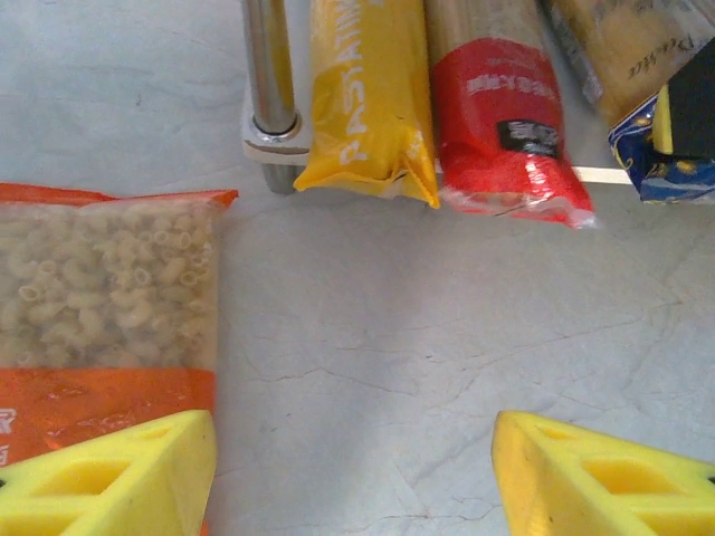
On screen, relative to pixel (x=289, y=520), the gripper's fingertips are higher.
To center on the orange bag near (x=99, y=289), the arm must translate left.
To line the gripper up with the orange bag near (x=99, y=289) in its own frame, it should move 13.6 cm to the left and 4.1 cm down.
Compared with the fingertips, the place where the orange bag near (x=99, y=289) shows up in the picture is higher.
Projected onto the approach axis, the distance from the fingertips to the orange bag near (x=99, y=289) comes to 13.9 cm.
